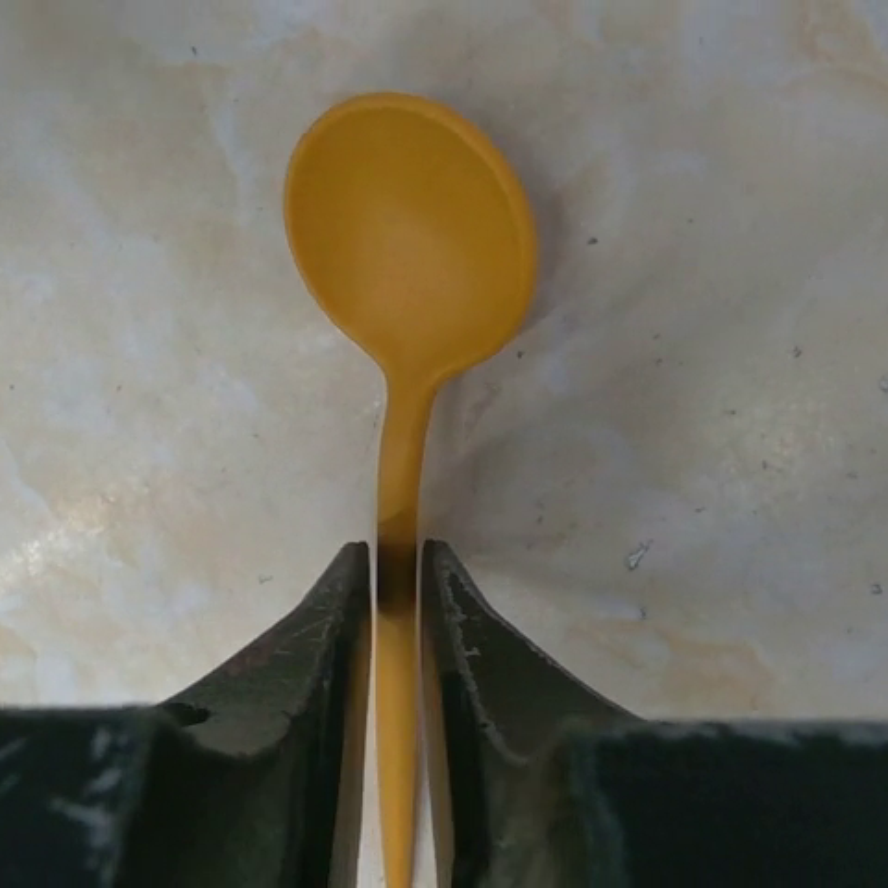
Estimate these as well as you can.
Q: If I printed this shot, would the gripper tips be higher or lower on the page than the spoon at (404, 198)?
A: Lower.
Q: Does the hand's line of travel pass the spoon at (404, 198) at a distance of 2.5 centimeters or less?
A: No.
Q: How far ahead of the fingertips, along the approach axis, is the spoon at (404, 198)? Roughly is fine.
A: Around 3 centimeters.
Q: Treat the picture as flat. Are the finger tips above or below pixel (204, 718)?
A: Above.
